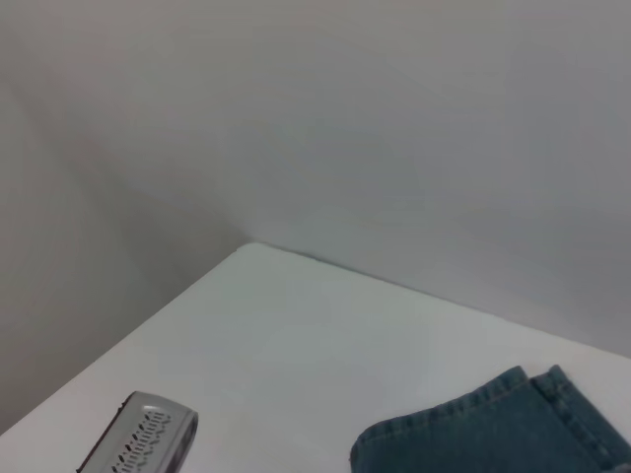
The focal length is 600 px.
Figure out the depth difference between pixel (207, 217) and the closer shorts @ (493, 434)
53.4 cm

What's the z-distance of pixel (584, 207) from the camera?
43.9 cm

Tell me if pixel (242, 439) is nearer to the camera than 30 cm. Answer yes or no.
No

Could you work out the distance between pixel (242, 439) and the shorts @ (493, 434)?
26.5 cm

